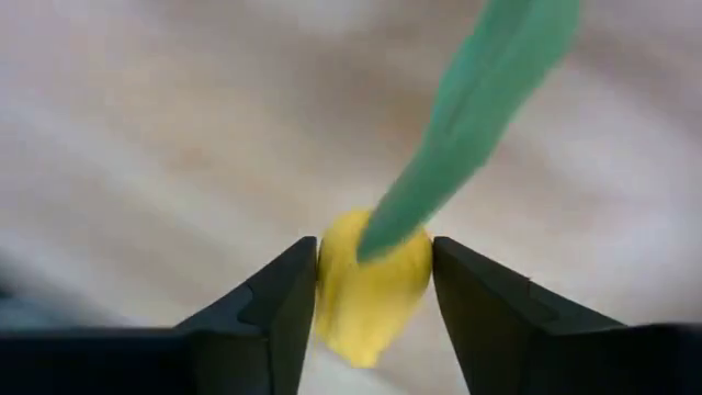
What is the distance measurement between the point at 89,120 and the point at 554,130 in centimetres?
22.7

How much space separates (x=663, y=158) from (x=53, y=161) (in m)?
0.307

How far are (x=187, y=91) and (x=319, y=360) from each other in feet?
0.625

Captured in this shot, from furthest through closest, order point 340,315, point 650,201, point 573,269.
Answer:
point 573,269, point 650,201, point 340,315

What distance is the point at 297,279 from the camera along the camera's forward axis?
0.251 ft

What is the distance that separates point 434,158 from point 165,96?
0.434 feet

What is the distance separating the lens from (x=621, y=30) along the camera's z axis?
12.3cm

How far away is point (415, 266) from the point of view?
102 millimetres

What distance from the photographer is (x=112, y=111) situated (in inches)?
7.22

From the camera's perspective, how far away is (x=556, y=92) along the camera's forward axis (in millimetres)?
136

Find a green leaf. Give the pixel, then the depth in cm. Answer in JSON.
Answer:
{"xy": [482, 99], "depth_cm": 14.3}

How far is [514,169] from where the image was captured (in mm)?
154

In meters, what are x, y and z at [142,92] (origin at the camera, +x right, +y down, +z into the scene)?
(-0.102, -0.050, 0.175)

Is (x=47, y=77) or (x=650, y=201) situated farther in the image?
(x=47, y=77)

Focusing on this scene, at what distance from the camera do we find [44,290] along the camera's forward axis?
0.277m

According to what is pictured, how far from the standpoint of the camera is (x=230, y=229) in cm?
20.6

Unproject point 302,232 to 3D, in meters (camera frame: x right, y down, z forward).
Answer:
(-0.025, 0.021, 0.195)

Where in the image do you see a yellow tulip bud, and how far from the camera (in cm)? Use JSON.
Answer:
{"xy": [371, 288], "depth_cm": 10.0}

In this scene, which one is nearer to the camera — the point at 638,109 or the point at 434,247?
the point at 434,247
